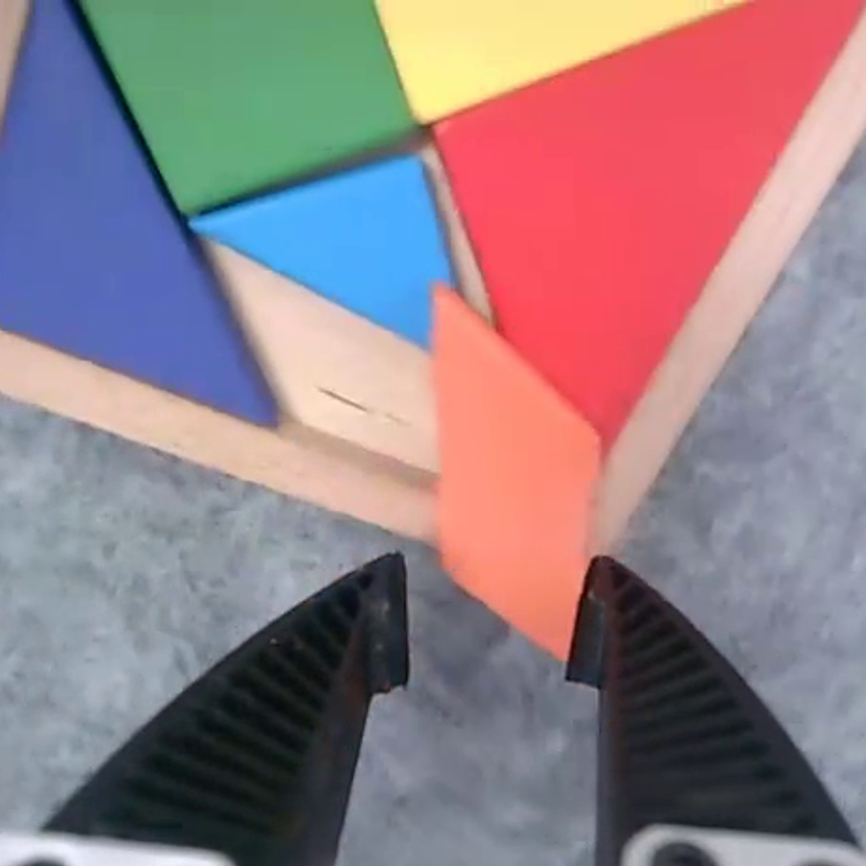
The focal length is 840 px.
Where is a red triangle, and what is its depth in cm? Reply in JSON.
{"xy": [609, 179], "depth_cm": 12.6}
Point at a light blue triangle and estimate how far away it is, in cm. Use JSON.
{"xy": [354, 235], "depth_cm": 12.5}
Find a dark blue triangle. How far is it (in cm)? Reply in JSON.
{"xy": [83, 263], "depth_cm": 12.1}
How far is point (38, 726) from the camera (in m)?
0.161
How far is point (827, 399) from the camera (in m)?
0.157
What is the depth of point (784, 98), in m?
0.126
